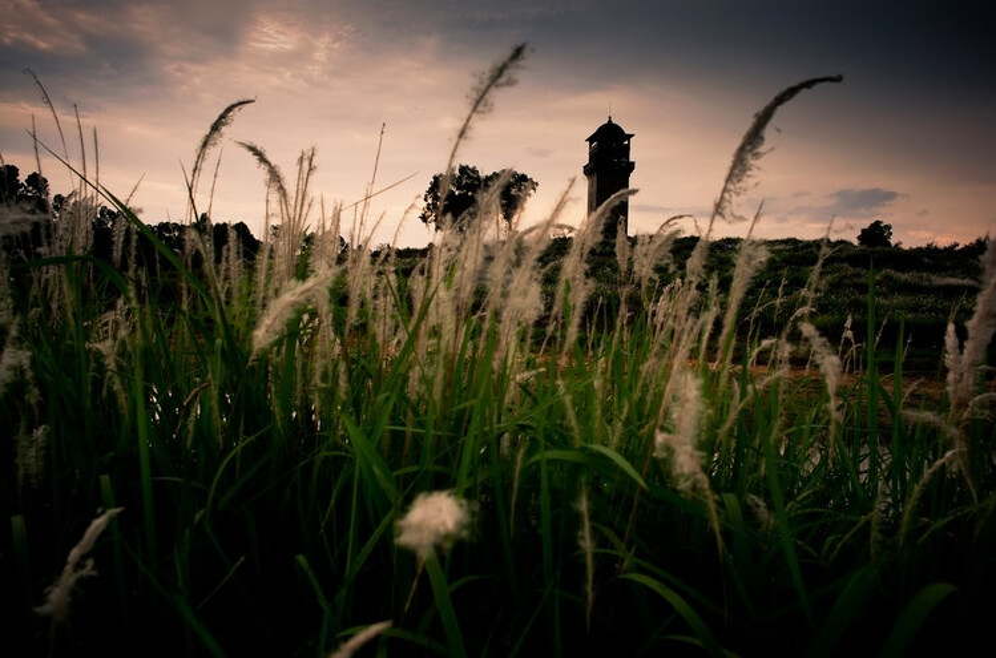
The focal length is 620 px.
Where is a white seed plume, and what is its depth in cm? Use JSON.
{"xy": [684, 435], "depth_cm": 75.1}
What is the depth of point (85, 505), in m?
1.051
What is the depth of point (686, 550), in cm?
103.5
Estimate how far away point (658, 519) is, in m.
1.065
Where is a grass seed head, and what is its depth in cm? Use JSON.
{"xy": [434, 523], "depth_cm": 49.3}
